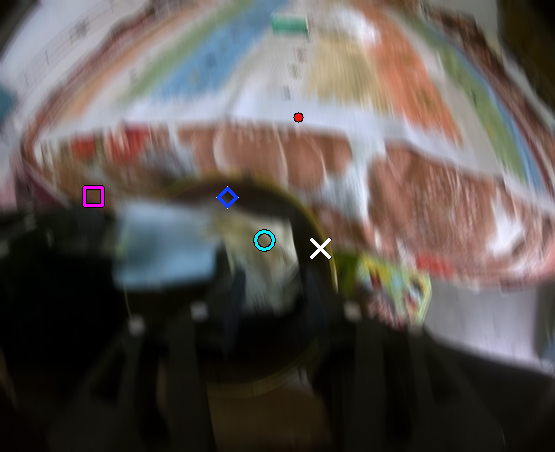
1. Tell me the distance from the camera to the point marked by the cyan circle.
0.146 metres.
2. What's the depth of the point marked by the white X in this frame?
0.207 metres.
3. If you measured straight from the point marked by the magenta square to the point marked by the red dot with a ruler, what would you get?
0.659 metres.
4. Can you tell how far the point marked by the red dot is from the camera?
0.194 metres.
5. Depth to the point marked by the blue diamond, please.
0.257 metres.
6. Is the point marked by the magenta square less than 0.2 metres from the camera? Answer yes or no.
No.
